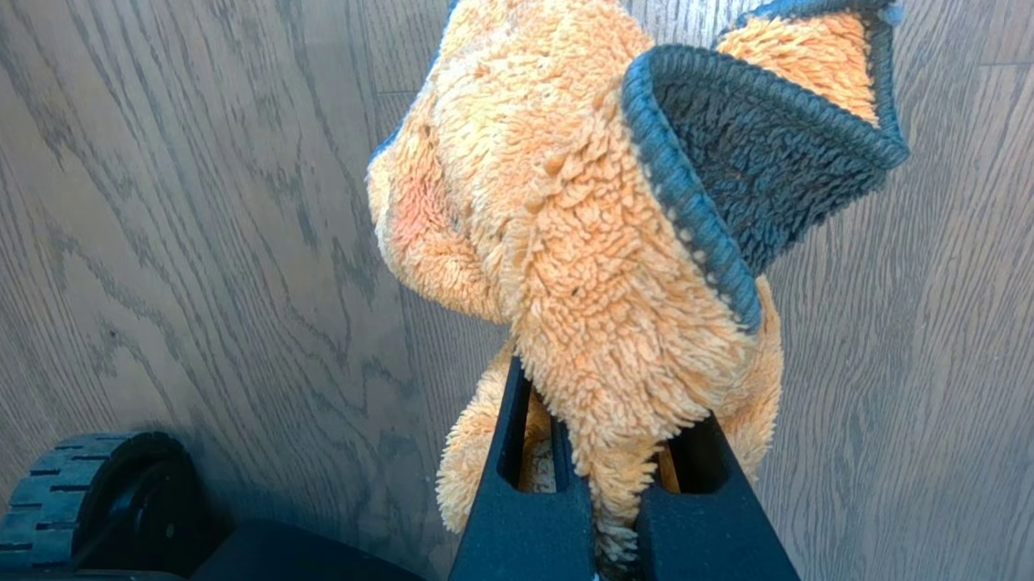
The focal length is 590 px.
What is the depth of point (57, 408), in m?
0.479
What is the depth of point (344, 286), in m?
0.437
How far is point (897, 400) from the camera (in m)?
0.481
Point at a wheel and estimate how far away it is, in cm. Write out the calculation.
Position in the image: (74, 491)
Endpoints: (44, 455), (104, 526)
Size in the image = √((104 - 44)² + (526 - 455)²) = 93 px
Actual size ≈ 6.5 cm
Distance from the camera = focal length · actual size / size in the image = 590 · 6.5 / 93 = 41.2 cm
